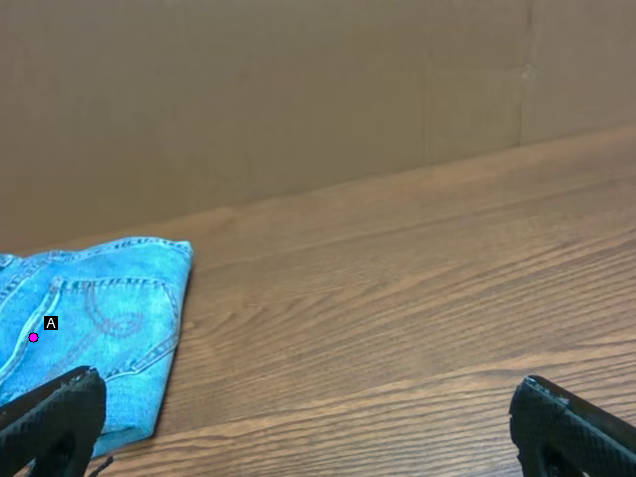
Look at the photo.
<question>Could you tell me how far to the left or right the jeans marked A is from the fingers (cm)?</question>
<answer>left by 22.9</answer>
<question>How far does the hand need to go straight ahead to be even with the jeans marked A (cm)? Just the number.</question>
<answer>21.0</answer>
